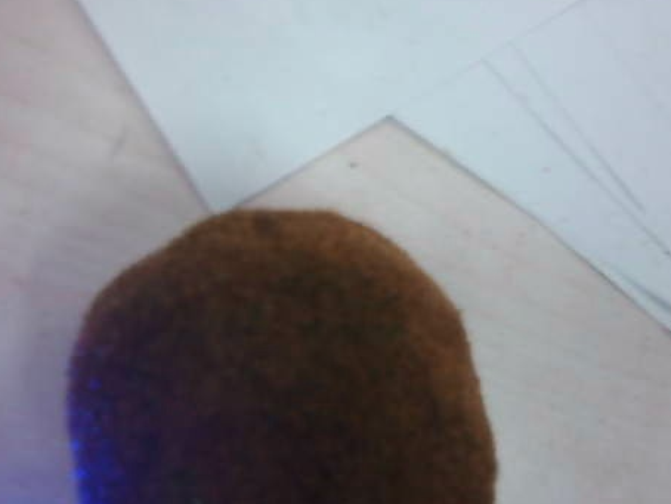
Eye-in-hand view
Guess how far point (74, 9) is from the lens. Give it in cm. Depth: 11.9 cm.
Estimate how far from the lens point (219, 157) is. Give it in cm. Depth: 12.3 cm.
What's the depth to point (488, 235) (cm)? Roughly 13.5 cm from the viewpoint.
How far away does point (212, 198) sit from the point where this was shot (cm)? It's 12.2 cm away.
